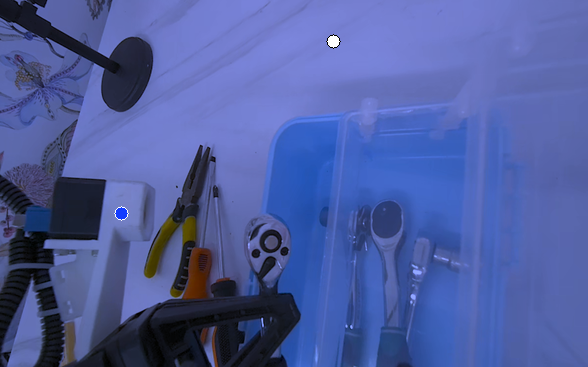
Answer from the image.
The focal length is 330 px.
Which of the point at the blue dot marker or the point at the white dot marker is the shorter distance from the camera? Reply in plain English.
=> Closer: the point at the blue dot marker
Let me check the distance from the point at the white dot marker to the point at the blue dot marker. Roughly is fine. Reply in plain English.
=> ~256 mm
